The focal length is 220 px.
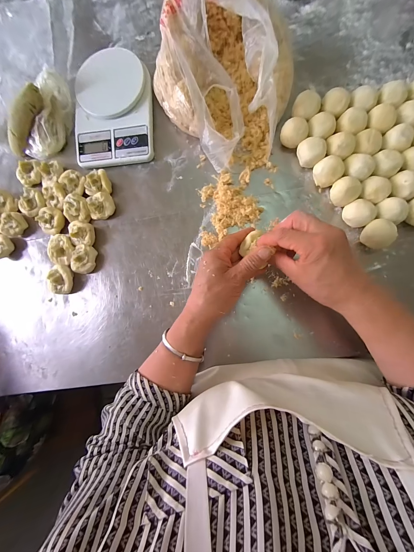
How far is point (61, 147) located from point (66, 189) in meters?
0.098

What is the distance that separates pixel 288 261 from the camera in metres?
0.289

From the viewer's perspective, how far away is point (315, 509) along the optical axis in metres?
0.163

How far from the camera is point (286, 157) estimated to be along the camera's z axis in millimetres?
403

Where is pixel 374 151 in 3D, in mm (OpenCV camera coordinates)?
(265, -197, 356)

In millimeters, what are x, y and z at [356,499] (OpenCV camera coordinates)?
(109, 162, 163)

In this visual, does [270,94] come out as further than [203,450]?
Yes

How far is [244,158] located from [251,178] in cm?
3.7

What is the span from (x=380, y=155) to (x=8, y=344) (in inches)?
29.02

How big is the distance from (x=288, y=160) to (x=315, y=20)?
27.6 cm

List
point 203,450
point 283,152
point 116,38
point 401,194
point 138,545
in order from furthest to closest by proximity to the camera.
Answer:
point 116,38, point 283,152, point 401,194, point 203,450, point 138,545

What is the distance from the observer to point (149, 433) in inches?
10.91

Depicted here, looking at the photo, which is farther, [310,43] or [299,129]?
[310,43]

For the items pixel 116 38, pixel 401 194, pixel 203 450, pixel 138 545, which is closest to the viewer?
pixel 138 545

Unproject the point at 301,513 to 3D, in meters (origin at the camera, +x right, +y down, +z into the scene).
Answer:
(0.067, 0.169, 0.160)

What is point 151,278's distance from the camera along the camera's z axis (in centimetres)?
40.9

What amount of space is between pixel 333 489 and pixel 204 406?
0.411 feet

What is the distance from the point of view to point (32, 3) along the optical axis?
0.494 meters

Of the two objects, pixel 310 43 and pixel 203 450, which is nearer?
pixel 203 450

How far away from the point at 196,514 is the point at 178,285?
0.955ft

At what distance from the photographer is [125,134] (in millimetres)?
424

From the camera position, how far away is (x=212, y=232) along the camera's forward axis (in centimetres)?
40.5

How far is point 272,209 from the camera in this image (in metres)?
0.402
